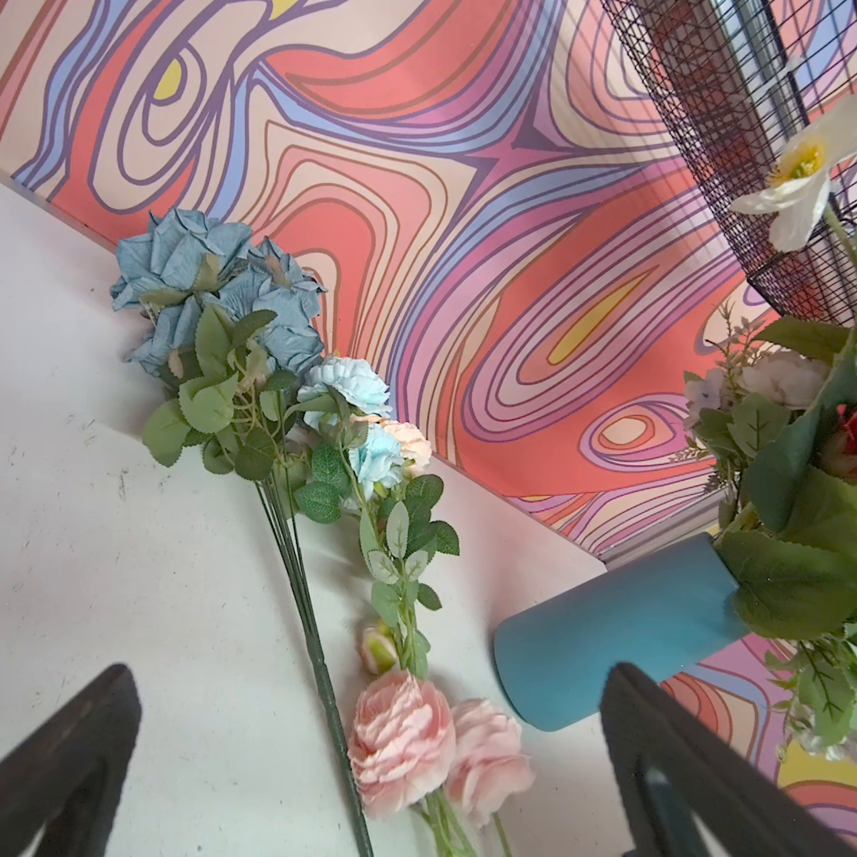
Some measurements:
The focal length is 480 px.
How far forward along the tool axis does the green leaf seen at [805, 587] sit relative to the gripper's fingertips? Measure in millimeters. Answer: 168 mm
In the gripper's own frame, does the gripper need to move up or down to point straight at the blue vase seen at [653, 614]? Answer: down
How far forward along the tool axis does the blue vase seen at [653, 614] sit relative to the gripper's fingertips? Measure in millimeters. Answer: 211 mm
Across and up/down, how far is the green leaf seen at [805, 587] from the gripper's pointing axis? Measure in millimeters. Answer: right by 287 mm, down by 143 mm
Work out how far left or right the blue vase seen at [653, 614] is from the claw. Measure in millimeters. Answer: right by 228 mm
